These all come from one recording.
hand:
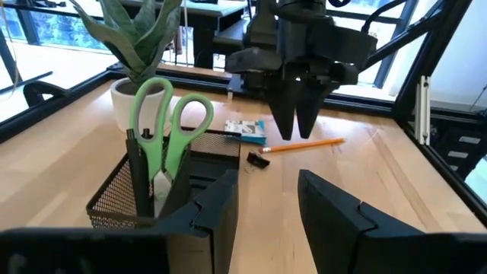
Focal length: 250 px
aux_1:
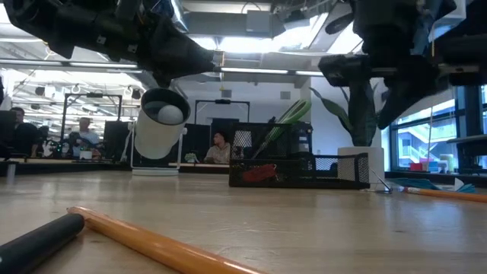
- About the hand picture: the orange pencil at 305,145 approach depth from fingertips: 33.2 cm
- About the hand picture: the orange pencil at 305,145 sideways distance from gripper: Right: 10.0 cm
